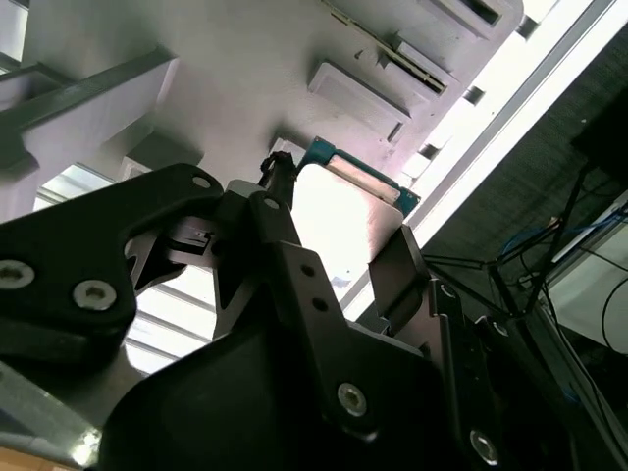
Is it the case that the spot at pixel <213, 392> lies farther from the camera than the spot at pixel <218, 140>? Answer yes or no. Answer: No
Say which is nearer to the lens: the spot at pixel <569, 323> or the spot at pixel <416, 300>. Use a full sentence. Answer: Of the two, the spot at pixel <569, 323> and the spot at pixel <416, 300>, the one nearest the camera is the spot at pixel <416, 300>.
Is the spot at pixel <207, 79> or the spot at pixel <409, 56> the nearer one? Use a full sentence. Answer: Comparing the spot at pixel <207, 79> and the spot at pixel <409, 56>, the smaller distance from the camera belongs to the spot at pixel <409, 56>.
What distance separates the spot at pixel <414, 95> from the camera? Use a full sentence. Answer: Seen from the camera, the spot at pixel <414, 95> lies at a depth of 8.4 inches.
How far is the spot at pixel <569, 323> away from the spot at pixel <207, 79>? Use a full sentence. Answer: The direct distance between the spot at pixel <569, 323> and the spot at pixel <207, 79> works out to 56.9 inches.
how far apart the spot at pixel <414, 95> and the spot at pixel <213, 392>
Use a full sentence. Answer: Between the spot at pixel <414, 95> and the spot at pixel <213, 392>, the distance is 7.7 inches.
